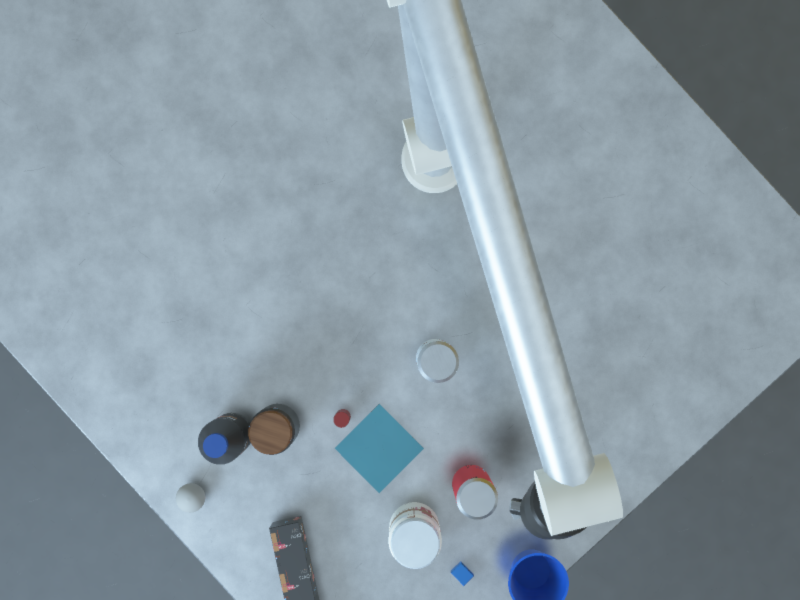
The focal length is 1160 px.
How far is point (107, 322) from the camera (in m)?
1.604
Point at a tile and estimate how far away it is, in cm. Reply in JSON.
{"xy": [379, 448], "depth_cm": 159.9}
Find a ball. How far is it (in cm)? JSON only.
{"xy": [190, 497], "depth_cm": 156.2}
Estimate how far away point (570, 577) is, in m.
2.249
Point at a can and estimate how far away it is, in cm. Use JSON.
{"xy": [437, 360], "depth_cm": 146.9}
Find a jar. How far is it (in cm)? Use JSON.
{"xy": [273, 429], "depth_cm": 150.3}
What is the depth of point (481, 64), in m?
1.607
